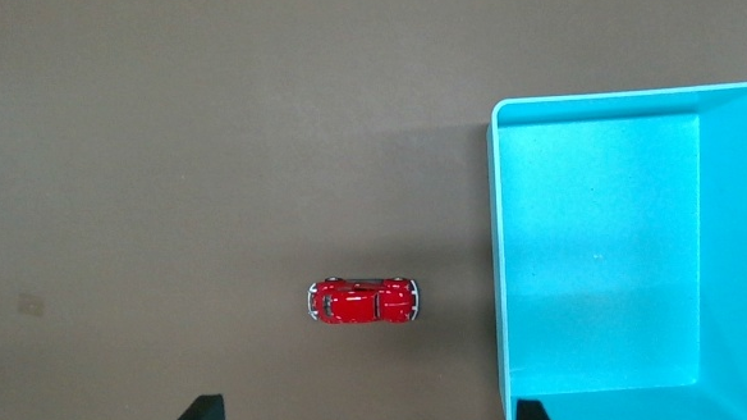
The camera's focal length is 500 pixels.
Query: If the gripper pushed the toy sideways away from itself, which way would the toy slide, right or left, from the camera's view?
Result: left
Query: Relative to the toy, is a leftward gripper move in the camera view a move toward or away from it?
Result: toward
